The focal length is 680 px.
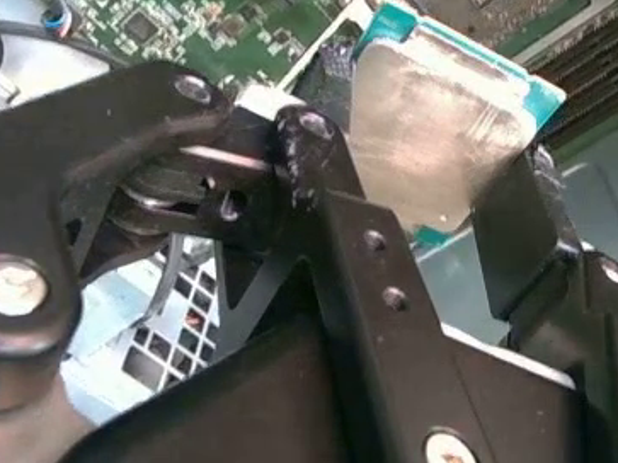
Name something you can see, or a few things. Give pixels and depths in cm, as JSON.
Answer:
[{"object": "cpu", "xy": [429, 126], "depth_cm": 14.3}]

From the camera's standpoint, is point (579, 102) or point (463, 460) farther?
point (579, 102)

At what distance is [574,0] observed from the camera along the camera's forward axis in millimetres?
246

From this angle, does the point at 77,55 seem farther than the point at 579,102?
Yes

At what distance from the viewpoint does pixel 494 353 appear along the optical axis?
0.09 m

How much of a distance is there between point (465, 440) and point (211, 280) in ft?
1.02

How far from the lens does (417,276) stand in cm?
8.5

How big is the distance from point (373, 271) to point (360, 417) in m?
0.02

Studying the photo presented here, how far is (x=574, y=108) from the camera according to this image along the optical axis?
27.5 centimetres

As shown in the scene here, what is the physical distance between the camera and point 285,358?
0.07m

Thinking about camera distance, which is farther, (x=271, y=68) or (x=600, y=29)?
(x=271, y=68)

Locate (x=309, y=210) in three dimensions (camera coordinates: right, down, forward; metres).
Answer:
(0.000, -0.003, 0.095)

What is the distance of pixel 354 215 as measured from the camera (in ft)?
0.30

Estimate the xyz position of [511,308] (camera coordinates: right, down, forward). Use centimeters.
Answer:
(3.9, 1.5, 12.7)

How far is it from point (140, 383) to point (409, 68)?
0.21 meters

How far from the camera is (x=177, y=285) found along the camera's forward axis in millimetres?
349

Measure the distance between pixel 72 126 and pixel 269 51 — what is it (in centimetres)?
20.1

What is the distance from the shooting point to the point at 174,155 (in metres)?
0.10
